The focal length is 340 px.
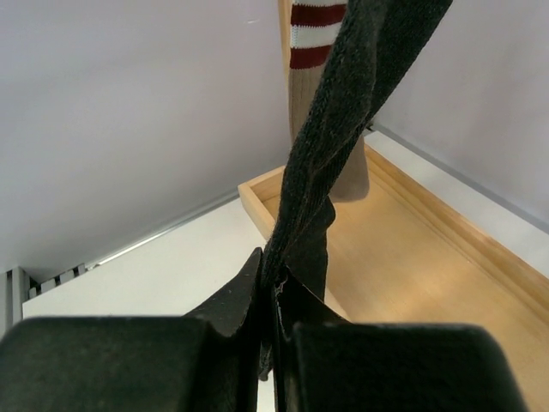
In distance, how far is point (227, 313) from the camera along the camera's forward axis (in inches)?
3.21

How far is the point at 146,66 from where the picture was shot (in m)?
0.471

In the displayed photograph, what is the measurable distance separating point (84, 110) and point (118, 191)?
146 millimetres

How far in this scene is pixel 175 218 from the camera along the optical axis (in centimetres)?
64.2

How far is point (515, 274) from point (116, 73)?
578 millimetres

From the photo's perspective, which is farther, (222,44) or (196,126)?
(196,126)

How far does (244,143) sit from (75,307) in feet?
1.274

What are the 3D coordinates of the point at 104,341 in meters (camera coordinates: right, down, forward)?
(-0.017, 0.013, 0.033)

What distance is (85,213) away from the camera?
0.549 meters

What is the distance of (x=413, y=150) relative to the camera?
2.200 feet

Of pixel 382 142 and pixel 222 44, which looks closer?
pixel 222 44

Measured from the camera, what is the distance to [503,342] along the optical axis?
1.262ft

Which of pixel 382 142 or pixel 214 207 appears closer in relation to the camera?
pixel 214 207

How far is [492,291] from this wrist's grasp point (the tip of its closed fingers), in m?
0.408

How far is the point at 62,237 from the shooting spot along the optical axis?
55.3 cm

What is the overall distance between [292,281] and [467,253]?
1.452 feet

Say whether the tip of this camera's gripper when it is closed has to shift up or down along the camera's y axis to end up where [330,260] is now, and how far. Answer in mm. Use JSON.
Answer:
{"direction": "down", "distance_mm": 55}

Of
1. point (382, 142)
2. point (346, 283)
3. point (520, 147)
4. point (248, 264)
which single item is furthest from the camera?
point (382, 142)

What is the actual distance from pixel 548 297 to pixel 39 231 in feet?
2.311

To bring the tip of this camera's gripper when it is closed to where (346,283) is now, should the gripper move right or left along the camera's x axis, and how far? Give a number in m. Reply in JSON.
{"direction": "right", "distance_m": 0.102}

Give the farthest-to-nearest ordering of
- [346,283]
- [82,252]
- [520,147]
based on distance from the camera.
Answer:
[82,252] → [520,147] → [346,283]

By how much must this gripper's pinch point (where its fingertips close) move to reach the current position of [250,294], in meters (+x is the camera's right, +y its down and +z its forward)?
(-0.003, 0.004, -0.054)

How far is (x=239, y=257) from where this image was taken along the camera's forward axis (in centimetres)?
51.6

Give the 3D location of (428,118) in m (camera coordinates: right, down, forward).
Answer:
(0.288, -0.168, 0.624)

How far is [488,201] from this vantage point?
1.778 ft

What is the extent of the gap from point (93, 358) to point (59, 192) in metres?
0.571

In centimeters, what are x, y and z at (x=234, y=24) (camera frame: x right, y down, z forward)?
(-6.0, -27.7, 50.1)
